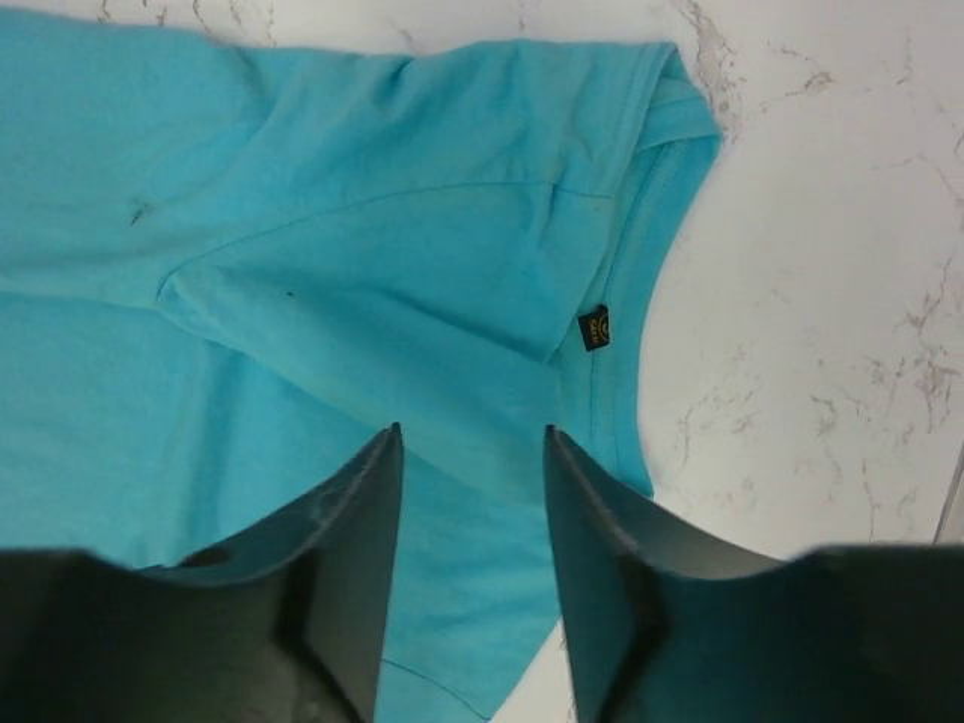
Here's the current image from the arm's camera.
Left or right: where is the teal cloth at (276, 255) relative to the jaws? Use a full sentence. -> Relative to the end effector, the teal cloth falls on the left.
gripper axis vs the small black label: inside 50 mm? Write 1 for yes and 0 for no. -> 0
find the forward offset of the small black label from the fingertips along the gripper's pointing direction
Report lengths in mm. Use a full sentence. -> Counting only the direction the gripper points, the small black label is ahead of the jaw tips by 99 mm.
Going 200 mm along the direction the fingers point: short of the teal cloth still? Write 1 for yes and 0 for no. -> 0
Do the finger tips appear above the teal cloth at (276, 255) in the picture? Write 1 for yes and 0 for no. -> 0.
